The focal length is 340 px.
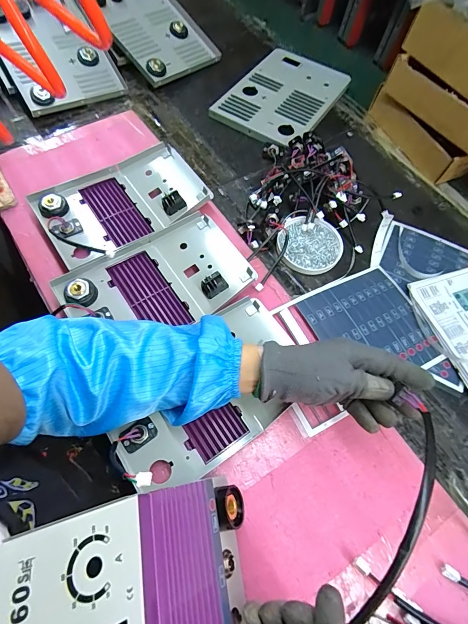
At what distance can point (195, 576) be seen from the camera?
0.26 meters

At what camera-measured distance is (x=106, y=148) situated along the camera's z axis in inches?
24.13

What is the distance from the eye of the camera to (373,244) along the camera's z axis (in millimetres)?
542

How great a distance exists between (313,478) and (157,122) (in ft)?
2.17

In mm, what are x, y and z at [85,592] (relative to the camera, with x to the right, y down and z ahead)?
(-88, 165, 200)

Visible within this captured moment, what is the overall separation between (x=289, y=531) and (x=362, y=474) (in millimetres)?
105

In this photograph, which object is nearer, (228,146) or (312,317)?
(312,317)

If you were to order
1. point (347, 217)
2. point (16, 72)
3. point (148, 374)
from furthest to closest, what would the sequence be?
point (16, 72), point (347, 217), point (148, 374)

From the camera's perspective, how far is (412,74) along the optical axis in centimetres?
60.4

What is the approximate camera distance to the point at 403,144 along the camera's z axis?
0.67 m

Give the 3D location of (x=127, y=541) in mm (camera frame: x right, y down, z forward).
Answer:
(-72, 155, 230)

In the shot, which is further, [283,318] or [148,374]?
[283,318]

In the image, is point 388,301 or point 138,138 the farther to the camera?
point 138,138

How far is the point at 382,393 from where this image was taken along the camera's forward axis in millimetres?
334

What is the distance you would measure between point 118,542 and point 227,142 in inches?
24.81

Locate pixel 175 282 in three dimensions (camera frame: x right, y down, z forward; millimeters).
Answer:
(-80, -40, 472)

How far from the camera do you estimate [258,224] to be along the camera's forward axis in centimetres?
54.3

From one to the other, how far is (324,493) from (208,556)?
155mm

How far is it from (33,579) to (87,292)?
1.031 feet

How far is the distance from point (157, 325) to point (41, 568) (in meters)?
0.21

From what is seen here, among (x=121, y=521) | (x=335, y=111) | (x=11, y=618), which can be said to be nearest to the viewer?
(x=11, y=618)

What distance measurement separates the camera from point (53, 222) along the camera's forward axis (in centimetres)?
48.4

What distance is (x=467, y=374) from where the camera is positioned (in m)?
0.45
